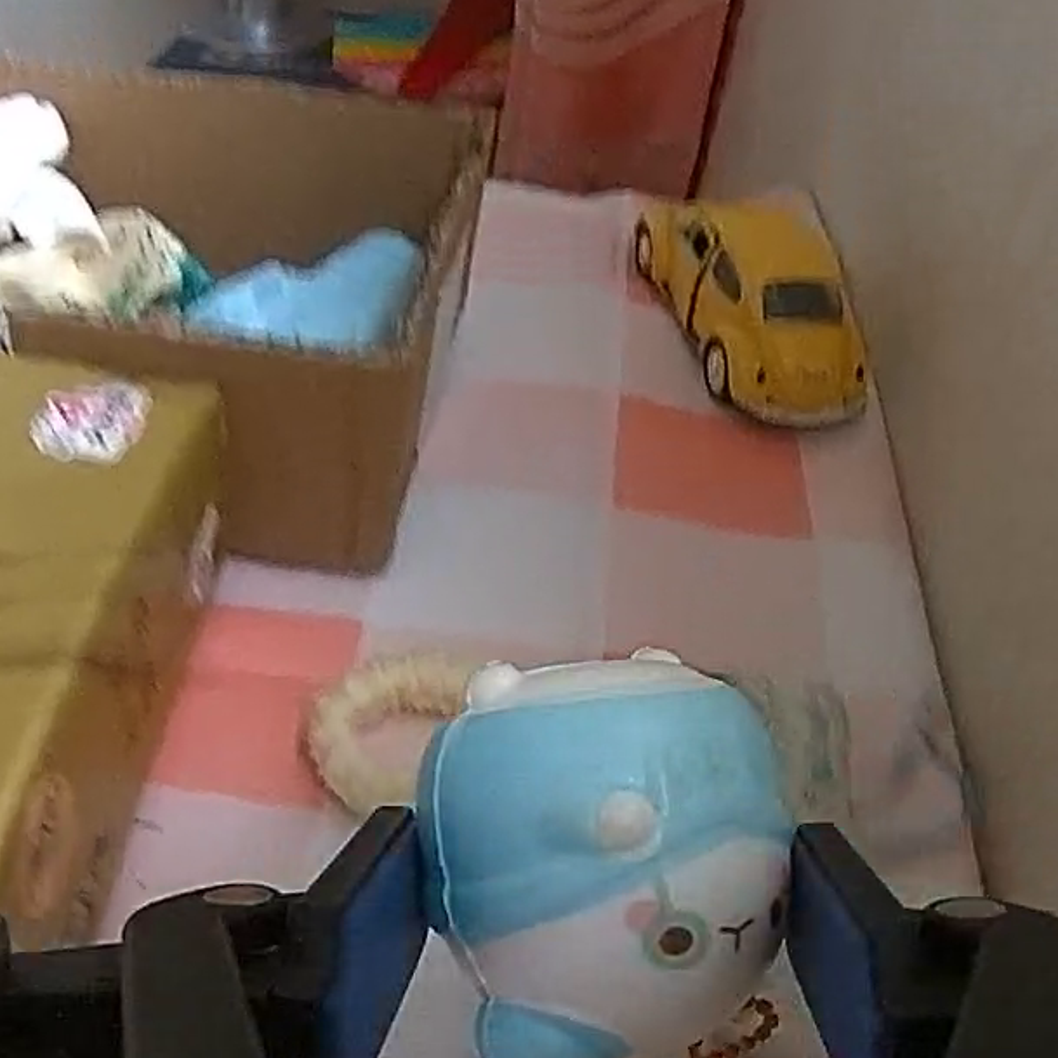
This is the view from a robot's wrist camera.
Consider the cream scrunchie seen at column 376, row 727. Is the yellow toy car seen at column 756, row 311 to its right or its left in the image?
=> right
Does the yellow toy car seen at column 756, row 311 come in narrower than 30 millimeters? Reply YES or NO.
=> NO
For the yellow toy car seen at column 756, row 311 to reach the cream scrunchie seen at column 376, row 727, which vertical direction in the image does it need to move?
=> down
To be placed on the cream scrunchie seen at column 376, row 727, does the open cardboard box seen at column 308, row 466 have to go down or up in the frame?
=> down
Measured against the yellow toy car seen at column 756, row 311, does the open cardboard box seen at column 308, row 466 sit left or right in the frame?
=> left
